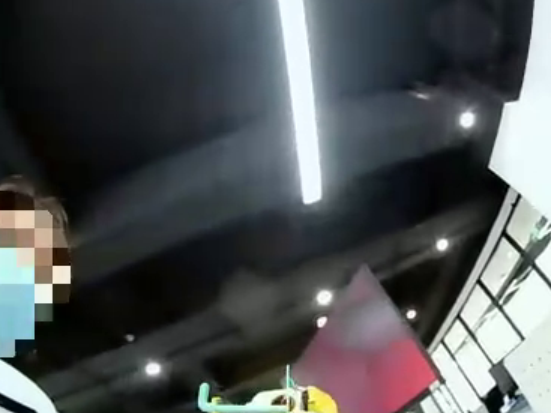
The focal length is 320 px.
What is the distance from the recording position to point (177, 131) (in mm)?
1893

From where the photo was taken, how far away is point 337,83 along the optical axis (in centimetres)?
202.1

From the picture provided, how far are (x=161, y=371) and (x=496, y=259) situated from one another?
14.909 feet

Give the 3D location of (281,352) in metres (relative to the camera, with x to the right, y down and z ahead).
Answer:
(0.065, 1.756, 3.561)

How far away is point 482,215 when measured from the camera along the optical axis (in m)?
3.38

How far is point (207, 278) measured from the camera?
2.60m

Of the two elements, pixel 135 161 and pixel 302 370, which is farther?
pixel 135 161

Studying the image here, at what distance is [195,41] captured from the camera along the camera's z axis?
1.62 metres

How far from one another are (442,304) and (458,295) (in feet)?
1.15

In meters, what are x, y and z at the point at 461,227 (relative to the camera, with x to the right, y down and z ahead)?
(2.247, 0.171, 3.385)

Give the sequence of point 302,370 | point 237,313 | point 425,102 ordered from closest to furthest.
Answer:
point 302,370 → point 425,102 → point 237,313

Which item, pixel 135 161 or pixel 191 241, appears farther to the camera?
pixel 191 241

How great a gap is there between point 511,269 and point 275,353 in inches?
130.97

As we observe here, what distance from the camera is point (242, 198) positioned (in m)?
2.30

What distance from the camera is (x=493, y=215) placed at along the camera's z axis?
3461mm

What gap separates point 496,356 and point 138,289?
16.909ft

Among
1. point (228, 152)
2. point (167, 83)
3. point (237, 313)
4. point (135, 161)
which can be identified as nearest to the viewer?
point (167, 83)

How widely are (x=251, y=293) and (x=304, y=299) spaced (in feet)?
2.01

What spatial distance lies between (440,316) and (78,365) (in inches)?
211.22

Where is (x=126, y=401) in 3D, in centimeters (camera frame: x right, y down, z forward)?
(-193.6, 235.1, 312.4)

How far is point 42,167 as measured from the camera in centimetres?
164.5

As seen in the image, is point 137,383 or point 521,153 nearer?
point 521,153

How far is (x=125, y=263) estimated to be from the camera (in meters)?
2.24
